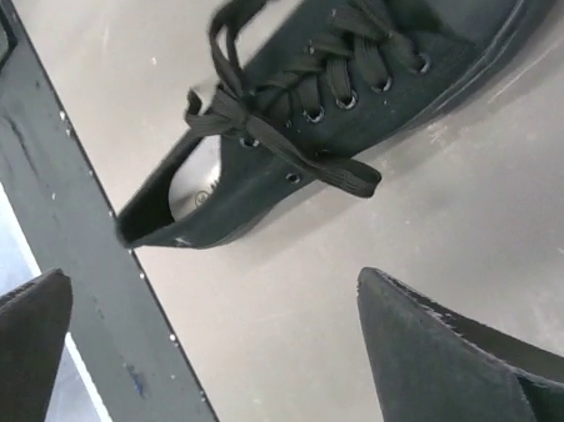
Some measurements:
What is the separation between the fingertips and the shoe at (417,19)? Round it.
0.14 m away.
